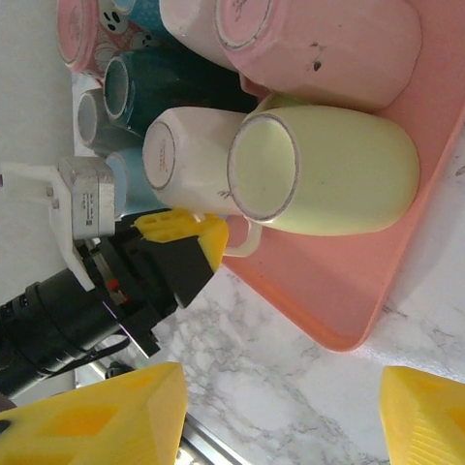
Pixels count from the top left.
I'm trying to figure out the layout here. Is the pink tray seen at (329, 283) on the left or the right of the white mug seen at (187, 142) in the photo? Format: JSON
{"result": "right"}
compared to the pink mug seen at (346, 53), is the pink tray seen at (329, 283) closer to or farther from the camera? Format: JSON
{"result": "farther"}
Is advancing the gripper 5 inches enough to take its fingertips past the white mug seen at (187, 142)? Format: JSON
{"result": false}
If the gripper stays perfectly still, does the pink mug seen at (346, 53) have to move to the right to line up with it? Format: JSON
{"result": false}
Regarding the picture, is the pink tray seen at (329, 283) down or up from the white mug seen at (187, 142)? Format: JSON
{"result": "down"}
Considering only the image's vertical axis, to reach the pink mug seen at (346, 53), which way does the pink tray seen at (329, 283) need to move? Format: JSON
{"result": "up"}
